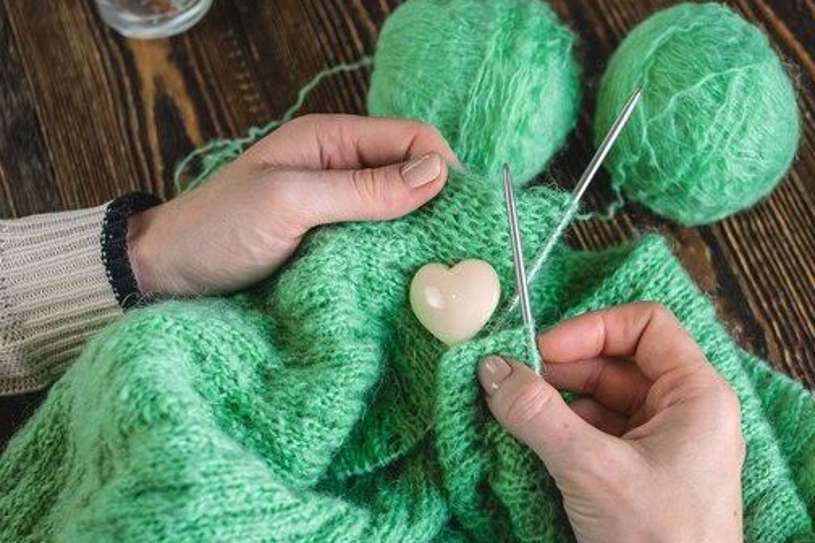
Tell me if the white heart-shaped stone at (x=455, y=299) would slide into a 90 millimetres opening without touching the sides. yep
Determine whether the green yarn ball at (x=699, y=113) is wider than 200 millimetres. nope
